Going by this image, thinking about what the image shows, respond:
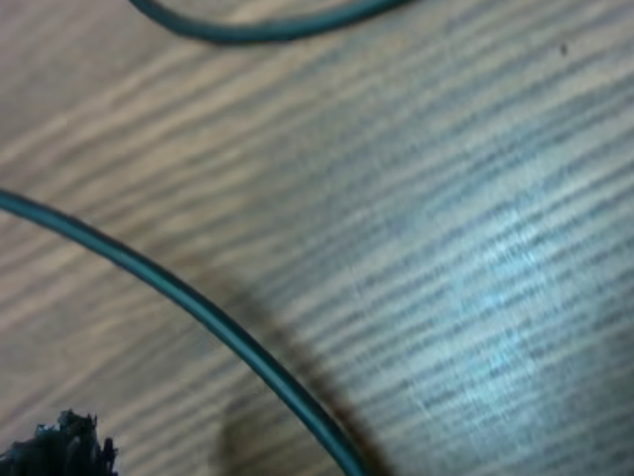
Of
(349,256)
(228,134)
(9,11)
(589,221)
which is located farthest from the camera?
(9,11)

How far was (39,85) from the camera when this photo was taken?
18.1 centimetres

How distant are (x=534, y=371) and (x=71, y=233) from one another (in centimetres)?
10.1

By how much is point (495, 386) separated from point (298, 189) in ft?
0.204

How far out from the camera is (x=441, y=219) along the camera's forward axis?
11.8 centimetres

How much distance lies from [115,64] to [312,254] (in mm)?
85

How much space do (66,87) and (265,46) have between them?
0.065 metres

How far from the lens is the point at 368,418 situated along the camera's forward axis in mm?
117

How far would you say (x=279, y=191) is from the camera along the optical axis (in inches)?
5.39

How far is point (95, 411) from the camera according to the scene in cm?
14.8

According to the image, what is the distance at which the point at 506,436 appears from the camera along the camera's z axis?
0.104 m

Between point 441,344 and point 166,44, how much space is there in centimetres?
10.9

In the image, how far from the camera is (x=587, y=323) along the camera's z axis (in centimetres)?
10.1

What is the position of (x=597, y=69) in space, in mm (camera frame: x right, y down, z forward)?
(57, -34, 109)

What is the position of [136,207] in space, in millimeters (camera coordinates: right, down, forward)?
(-46, -8, 155)

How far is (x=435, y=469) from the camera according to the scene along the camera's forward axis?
109 millimetres

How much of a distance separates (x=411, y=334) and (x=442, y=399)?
0.048ft

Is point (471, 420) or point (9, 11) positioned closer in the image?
point (471, 420)

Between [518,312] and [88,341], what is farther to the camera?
[88,341]

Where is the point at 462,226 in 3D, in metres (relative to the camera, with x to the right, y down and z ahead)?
(0.030, -0.002, 0.116)

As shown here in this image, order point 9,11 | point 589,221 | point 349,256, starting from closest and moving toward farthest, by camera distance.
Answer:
point 589,221 < point 349,256 < point 9,11

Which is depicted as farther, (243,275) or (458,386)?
(243,275)

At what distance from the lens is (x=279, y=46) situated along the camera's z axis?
0.145 m
